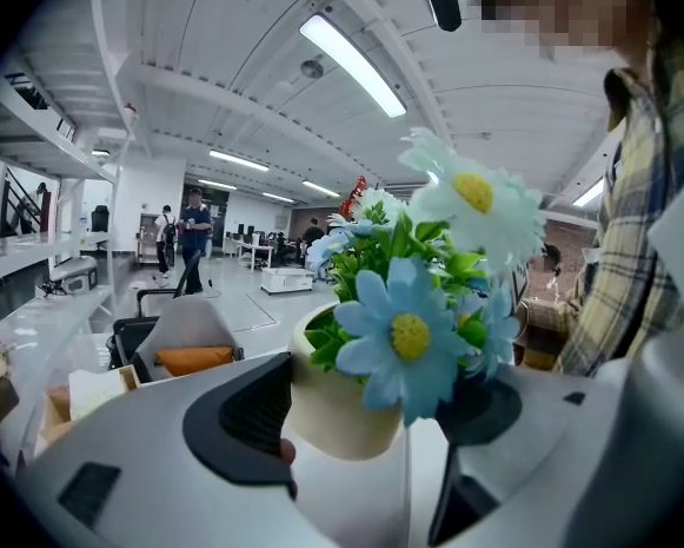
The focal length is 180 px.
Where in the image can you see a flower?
(410, 337)

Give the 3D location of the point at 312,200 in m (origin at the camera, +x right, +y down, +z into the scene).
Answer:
(-0.832, -2.014, 4.665)

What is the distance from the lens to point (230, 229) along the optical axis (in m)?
4.420

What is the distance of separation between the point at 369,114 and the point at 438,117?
1033 mm

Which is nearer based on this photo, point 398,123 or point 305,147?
point 398,123

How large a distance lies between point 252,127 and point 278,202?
207.0 cm

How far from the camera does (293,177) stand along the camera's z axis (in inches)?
180.16

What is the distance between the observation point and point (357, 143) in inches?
117.34

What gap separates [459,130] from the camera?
68.41 inches

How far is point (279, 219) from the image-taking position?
469.7cm

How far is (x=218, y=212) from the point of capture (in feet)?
14.386

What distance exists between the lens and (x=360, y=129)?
8.222ft

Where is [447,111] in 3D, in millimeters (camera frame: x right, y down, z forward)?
(1304, -2056, 1505)

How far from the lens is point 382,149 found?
2.950 m

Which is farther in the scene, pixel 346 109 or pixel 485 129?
pixel 346 109

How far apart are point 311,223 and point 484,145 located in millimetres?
4040

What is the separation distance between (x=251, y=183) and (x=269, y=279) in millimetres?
3678
